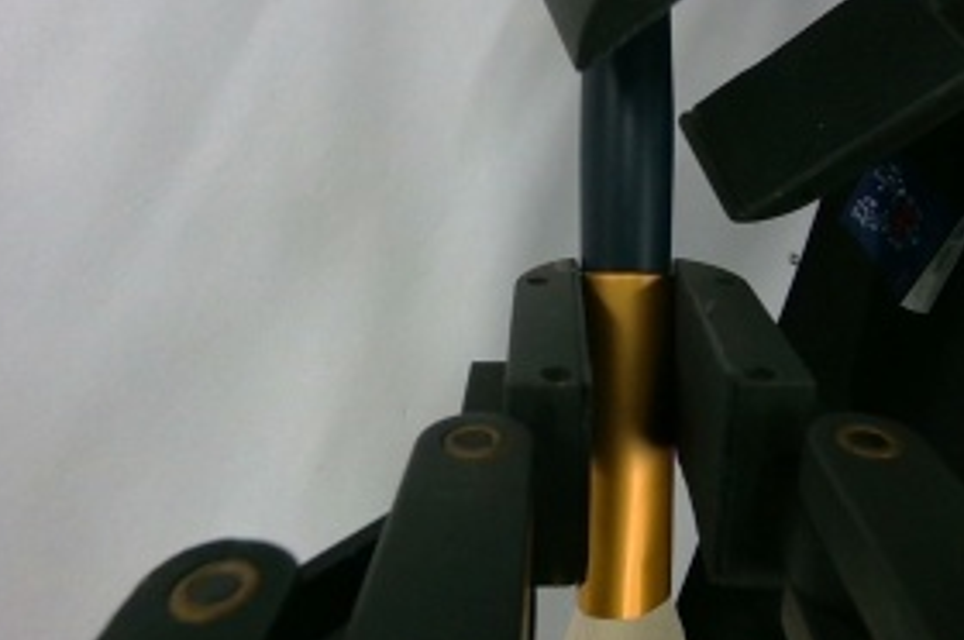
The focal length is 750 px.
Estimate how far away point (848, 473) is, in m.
0.057
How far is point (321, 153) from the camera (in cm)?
15.9
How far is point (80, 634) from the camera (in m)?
0.138
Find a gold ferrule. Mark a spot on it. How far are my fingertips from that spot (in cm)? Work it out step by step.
Where the fingertips would meet: at (627, 321), depth ≈ 11.4 cm
Gold ferrule: at (628, 297), depth ≈ 8.9 cm
Ahead = object depth - fingertip depth = 8.9 - 11.4 = -2.5 cm
Right of the fingertips ≈ -0.2 cm
Down from the fingertips ≈ -0.4 cm
Straight-line distance = sqrt(ahead^2 + right^2 + down^2) = sqrt((-2.5)^2 + (-0.2)^2 + (-0.4)^2) = 2.5 cm
